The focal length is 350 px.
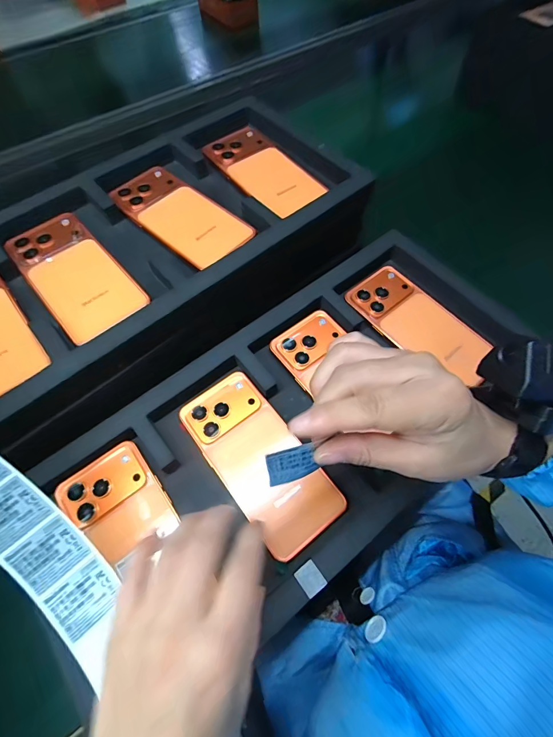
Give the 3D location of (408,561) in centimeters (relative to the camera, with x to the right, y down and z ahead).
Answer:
(15.7, 23.0, 41.2)

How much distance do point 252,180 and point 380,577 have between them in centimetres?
48.3

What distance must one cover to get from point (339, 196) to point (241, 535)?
325 mm

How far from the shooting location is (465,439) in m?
0.173

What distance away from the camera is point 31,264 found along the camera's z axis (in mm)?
336

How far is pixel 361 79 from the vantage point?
1.457 m

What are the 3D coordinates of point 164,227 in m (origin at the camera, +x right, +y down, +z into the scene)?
(-0.116, -0.146, 0.358)

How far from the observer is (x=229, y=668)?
15.9 centimetres

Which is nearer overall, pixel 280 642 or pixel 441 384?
pixel 441 384

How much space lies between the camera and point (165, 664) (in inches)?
6.08

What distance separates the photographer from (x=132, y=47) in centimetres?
136.0

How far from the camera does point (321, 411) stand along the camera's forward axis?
16.7 cm

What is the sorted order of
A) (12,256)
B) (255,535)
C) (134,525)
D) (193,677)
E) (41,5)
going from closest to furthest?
(193,677) → (255,535) → (134,525) → (12,256) → (41,5)

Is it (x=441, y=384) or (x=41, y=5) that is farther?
(x=41, y=5)

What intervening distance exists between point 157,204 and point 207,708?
0.406m

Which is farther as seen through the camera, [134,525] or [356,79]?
[356,79]

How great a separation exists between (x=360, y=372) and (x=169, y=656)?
0.522ft

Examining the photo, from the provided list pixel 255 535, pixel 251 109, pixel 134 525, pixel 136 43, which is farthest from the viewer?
pixel 136 43

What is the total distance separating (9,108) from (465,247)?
4.826ft

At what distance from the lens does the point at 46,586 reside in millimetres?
225

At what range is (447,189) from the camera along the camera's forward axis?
48.32 inches

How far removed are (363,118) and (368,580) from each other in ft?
5.991

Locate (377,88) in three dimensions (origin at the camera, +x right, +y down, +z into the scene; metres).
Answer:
(0.428, -1.186, 1.465)
